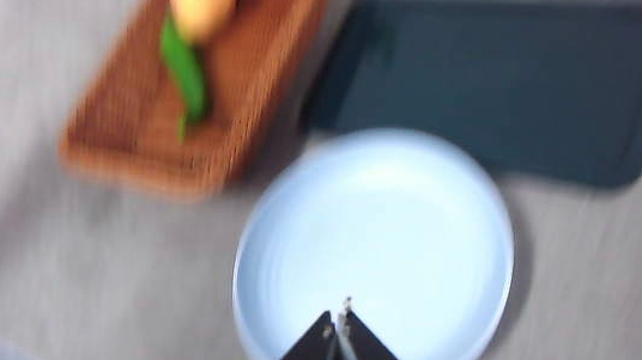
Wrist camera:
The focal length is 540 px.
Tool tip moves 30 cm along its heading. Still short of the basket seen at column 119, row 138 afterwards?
yep
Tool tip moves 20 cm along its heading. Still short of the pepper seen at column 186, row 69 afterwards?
yep
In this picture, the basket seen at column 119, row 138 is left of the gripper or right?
left
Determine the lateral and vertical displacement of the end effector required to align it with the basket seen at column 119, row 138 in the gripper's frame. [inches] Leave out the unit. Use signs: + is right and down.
-7.7, 1.4
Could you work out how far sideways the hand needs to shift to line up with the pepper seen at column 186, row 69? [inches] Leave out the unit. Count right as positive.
-5.3
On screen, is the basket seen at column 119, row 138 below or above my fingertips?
above
